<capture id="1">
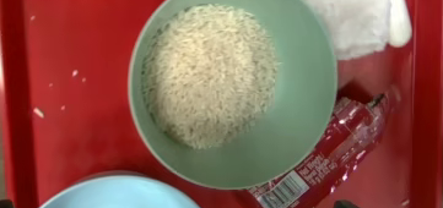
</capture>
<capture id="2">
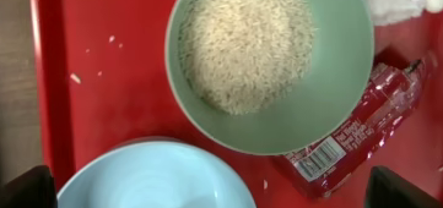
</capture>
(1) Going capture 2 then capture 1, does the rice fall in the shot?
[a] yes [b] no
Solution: [a]
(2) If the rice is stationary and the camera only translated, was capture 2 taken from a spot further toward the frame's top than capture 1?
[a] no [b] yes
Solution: [a]
